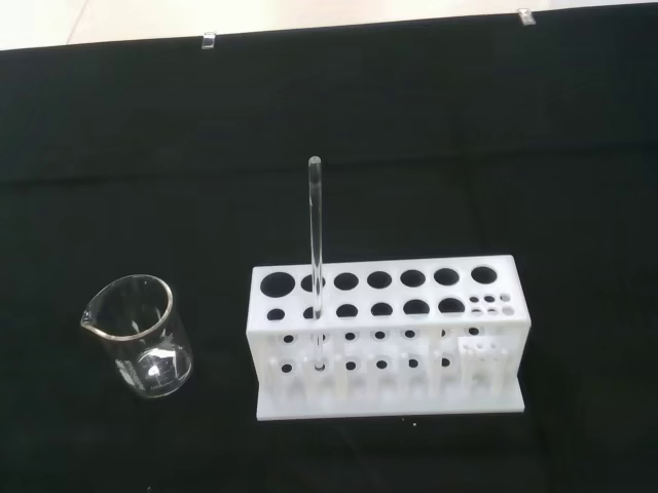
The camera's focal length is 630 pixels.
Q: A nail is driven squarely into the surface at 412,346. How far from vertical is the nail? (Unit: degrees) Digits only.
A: 83
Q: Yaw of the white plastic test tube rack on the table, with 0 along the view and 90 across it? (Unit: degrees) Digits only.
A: 87
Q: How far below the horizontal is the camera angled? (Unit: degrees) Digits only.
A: 47
